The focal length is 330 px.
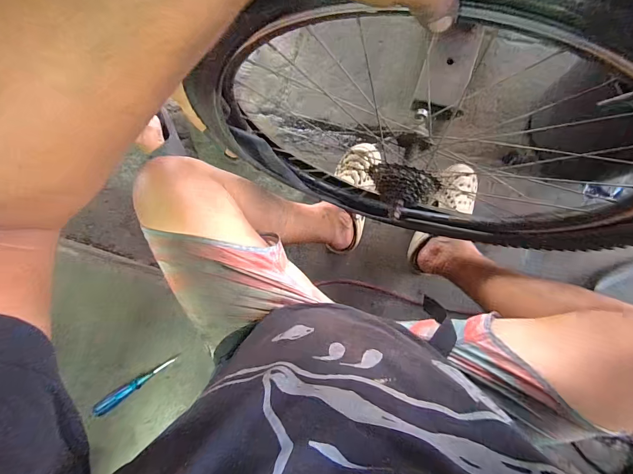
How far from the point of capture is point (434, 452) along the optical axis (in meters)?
0.265

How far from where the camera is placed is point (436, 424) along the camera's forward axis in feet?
0.940

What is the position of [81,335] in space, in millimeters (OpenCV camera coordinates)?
(-507, 213, 714)

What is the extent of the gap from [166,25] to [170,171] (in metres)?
0.416

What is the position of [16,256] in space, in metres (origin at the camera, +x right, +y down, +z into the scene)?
(-0.158, 0.010, 0.174)

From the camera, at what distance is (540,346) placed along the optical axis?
48.5 cm

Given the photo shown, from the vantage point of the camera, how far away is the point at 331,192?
0.717 meters

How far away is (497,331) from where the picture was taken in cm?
52.1

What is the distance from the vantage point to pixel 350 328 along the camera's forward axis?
41.0 centimetres

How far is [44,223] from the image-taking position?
18.6 centimetres

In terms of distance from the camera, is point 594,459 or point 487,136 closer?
point 594,459

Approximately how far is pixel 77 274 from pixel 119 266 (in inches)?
4.19

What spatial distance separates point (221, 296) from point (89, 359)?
42.5 cm

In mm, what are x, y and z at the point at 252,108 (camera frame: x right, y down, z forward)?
(-197, -394, 1016)

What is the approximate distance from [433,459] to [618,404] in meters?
0.337

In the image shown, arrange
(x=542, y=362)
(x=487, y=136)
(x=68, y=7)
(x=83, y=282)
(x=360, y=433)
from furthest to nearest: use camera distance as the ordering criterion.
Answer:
(x=487, y=136) → (x=83, y=282) → (x=542, y=362) → (x=360, y=433) → (x=68, y=7)

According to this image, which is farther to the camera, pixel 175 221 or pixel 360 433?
pixel 175 221

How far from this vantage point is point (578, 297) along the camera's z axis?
20.17 inches

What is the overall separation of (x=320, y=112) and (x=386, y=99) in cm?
20.0

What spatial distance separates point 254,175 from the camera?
37.26 inches

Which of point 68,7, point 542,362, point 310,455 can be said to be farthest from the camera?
point 542,362

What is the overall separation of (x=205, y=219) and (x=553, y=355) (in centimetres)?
55.9

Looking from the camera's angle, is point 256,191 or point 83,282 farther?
point 83,282
